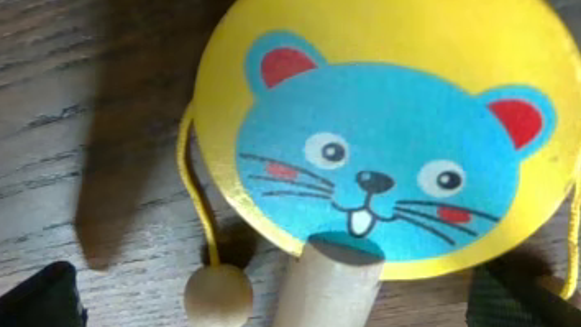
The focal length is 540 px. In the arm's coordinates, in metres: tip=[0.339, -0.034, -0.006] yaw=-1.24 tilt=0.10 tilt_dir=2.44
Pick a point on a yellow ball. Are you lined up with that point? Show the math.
Yellow ball: at (219, 293)
Spot straight below the gripper: (274, 288)
Error right in the picture ≈ -0.009 m
Error up in the picture ≈ 0.001 m
Picture right, in the arm's axes = (cos(yaw), sin(yaw)) = (cos(-1.24), sin(-1.24)) = (0.325, -0.946)
Picture up, in the arm's axes = (-sin(yaw), cos(yaw)) = (0.946, 0.325)
Move = error right · picture right + error up · picture up = -0.009 · (0.325, -0.946) + 0.001 · (0.946, 0.325) = (-0.002, 0.009) m
Target = tip + move = (0.339, -0.034) + (-0.002, 0.009) = (0.337, -0.025) m
Length of the move = √((-0.002)² + 0.009²) = 0.009 m
Lined up (within 0.02 m)? 0.009 < 0.02, so yes
